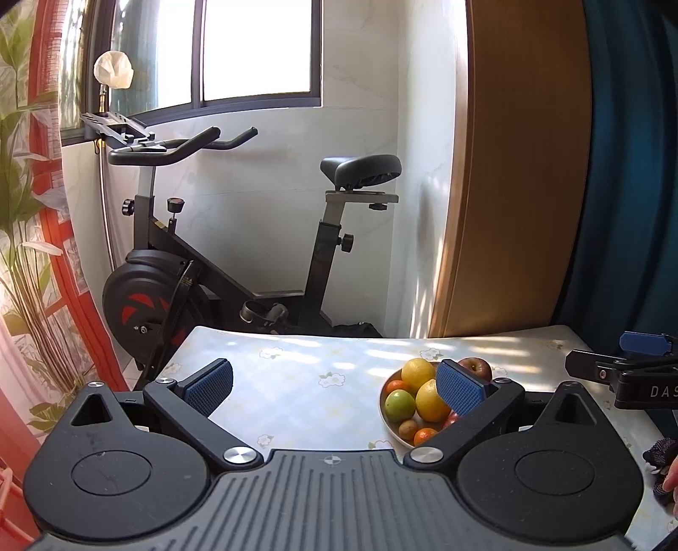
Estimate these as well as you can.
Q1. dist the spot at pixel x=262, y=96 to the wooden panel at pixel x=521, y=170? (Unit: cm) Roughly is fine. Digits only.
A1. 100

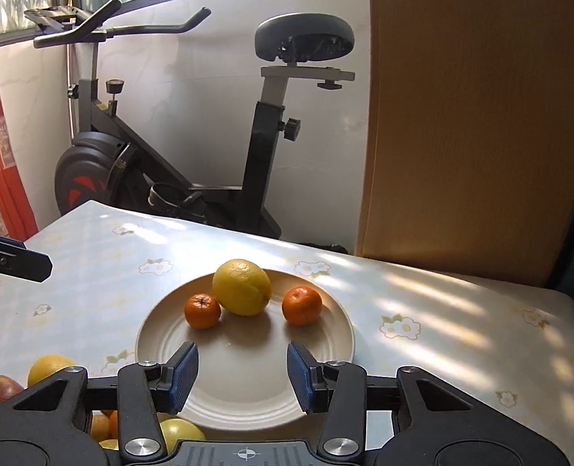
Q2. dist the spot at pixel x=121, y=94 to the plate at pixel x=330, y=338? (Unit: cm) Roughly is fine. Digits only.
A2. 122

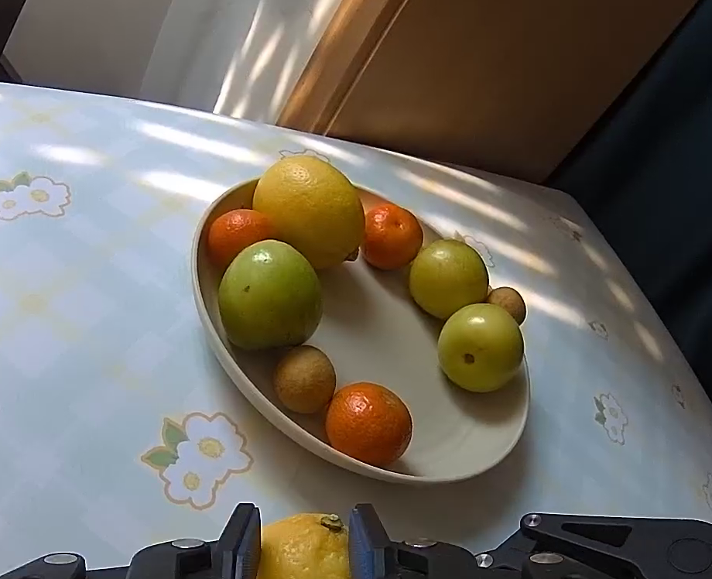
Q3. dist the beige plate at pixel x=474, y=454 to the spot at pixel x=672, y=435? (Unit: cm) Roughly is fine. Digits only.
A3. 26

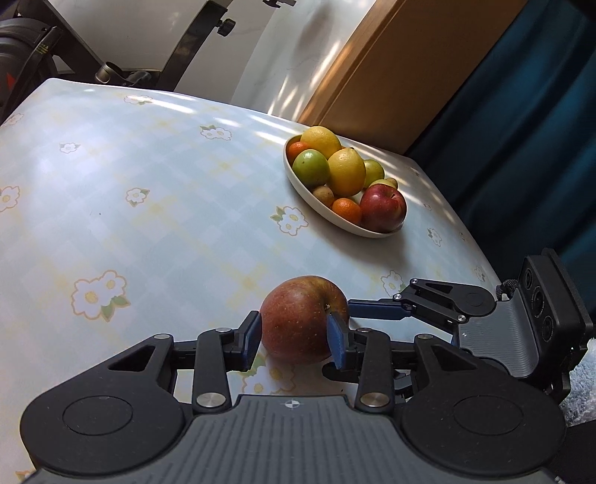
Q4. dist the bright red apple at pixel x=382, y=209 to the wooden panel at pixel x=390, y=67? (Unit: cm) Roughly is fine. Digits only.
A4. 37

